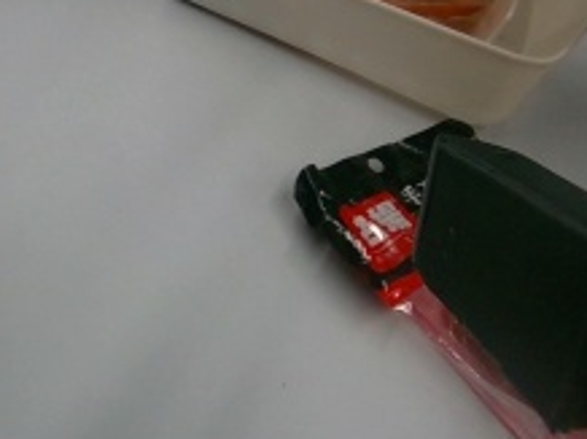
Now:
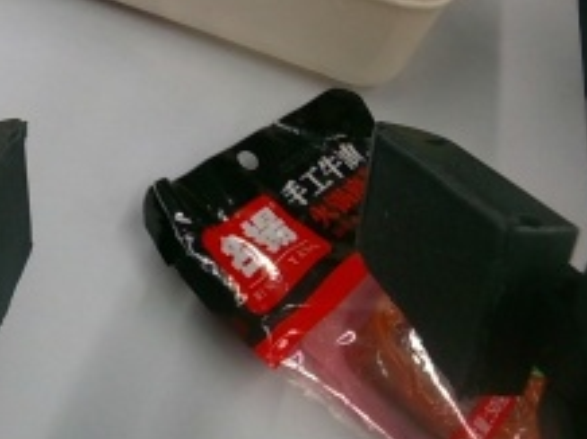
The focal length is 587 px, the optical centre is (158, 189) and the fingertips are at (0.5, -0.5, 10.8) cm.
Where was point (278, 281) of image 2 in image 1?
[395, 253]
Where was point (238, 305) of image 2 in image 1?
[363, 263]
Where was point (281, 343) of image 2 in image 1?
[395, 294]
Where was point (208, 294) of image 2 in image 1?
[344, 249]
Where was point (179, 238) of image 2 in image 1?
[322, 208]
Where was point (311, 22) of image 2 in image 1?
[435, 67]
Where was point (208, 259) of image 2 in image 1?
[343, 227]
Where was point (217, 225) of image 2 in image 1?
[349, 206]
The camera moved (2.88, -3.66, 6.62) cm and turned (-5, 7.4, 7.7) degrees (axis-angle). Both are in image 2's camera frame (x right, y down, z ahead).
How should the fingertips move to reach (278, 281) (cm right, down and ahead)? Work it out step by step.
Same point in image 1: (395, 253)
Lens distortion: small
Corrected for the turn = (395, 253) rotated by (5, -7.4, -7.7) degrees = (313, 174)
Shift in y = 174 - 281 = -107 px
Pixels from centre = 174 - 189 = -15 px
Depth = (focal length * move down - pixels from centre * move ahead) / shift = (587 * (-3.66) - (-15) * 6.62) / (-107) = (-2148.42 - (-99.3)) / (-107) = -2049.12 / (-107) = 19.2 cm
Right of the camera = (x - centre x) * depth / focal length = (278 - 158) * 19.2 / 587 = 3.9 cm
Down from the camera = (y - centre y) * depth / focal length = (281 - 189) * 19.2 / 587 = 3.0 cm
From the fingertips = (right, down, depth) - fingertips = (3.9, 3.0, 19.2) - (0.5, -0.5, 10.8) = (3.4, 3.5, 8.4) cm
Between the fingers? no
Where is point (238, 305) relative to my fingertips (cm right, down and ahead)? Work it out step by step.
Same point in image 1: (363, 263)
Lens distortion: small
Corrected for the turn = (363, 263) rotated by (5, -7.4, -7.7) degrees = (285, 188)
Shift in y = 188 - 305 = -117 px
Pixels from centre = 188 - 189 = -1 px
Depth = (focal length * move down - pixels from centre * move ahead) / shift = (587 * (-3.66) - (-1) * 6.62) / (-117) = (-2148.42 - (-6.62)) / (-117) = -2141.8 / (-117) = 18.3 cm
Right of the camera = (x - centre x) * depth / focal length = (238 - 158) * 18.3 / 587 = 2.5 cm
Down from the camera = (y - centre y) * depth / focal length = (305 - 189) * 18.3 / 587 = 3.6 cm
From the fingertips = (right, down, depth) - fingertips = (2.5, 3.6, 18.3) - (0.5, -0.5, 10.8) = (2.0, 4.1, 7.5) cm
Between the fingers? no
